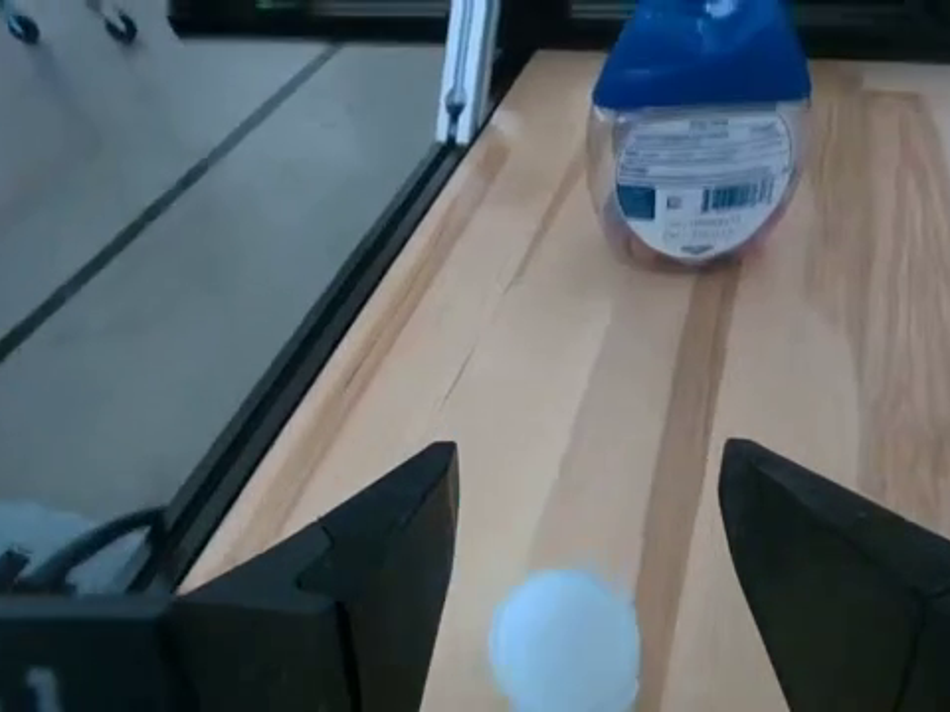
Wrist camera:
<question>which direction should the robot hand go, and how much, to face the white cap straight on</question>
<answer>left by 5 mm, down by 27 mm</answer>
